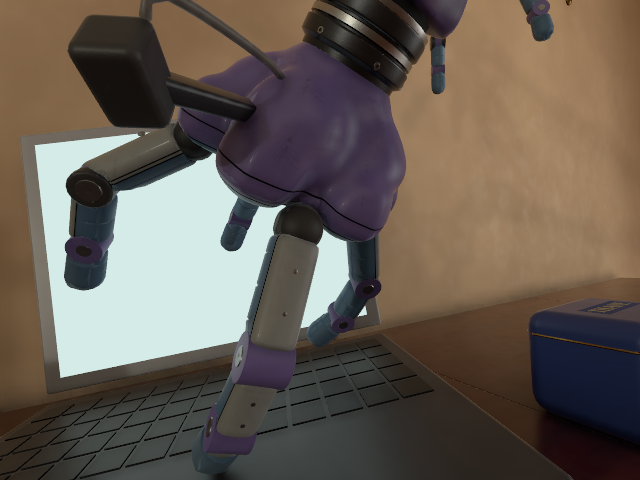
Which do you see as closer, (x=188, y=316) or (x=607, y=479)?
(x=607, y=479)

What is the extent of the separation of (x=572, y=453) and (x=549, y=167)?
0.982 metres

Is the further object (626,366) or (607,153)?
(607,153)

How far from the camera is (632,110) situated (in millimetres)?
1354

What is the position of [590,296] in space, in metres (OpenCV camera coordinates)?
(0.695, 0.145, 0.825)

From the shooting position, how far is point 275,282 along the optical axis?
0.443ft

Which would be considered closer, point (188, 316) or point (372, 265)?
point (372, 265)

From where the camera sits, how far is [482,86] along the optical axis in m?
0.825

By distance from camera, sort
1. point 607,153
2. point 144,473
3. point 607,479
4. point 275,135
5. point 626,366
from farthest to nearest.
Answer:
point 607,153 → point 626,366 → point 607,479 → point 144,473 → point 275,135

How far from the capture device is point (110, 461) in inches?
7.45

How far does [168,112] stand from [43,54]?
44.1 cm

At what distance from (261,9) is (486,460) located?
636 millimetres

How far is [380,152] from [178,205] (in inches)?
10.08

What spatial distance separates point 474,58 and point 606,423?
0.847 m

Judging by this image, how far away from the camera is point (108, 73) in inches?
3.26

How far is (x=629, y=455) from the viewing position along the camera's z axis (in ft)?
0.733

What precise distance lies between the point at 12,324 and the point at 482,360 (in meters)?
0.559

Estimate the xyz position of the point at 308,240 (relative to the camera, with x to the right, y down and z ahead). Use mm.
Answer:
(-5, 0, 144)

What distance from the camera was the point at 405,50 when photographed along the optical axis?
148 mm

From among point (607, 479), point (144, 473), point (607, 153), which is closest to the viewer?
point (144, 473)

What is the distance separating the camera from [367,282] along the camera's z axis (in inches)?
9.61

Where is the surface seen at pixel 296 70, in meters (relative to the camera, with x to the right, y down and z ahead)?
(-0.010, -0.075, 0.143)

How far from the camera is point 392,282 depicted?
0.637 meters
